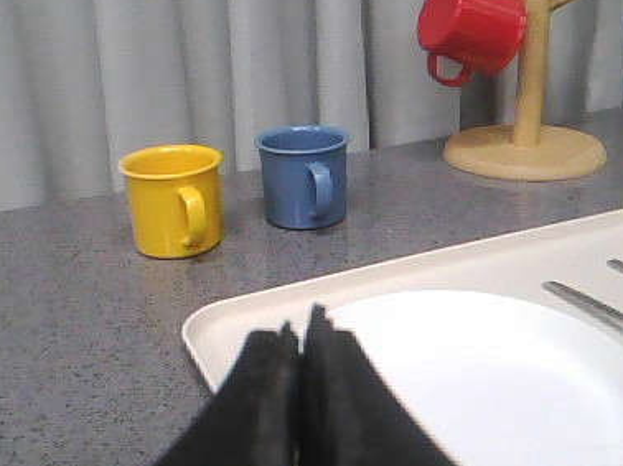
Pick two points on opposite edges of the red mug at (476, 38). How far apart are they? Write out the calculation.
True span ~ 9.3 cm
Opposite edges: (418, 21), (518, 50)
Span in pixels = sqrt((518 - 418)**2 + (50 - 21)**2) = 104 px
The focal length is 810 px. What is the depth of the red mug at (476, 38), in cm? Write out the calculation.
Depth = focal length * true span / span in pixels = 810 * 9.3 / 104 = 72.4 cm
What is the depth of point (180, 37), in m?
0.751
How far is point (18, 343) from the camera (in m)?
0.497
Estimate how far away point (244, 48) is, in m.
0.753
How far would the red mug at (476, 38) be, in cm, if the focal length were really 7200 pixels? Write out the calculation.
Depth = focal length * true span / span in pixels = 7200 * 9.3 / 104 = 643.8 cm
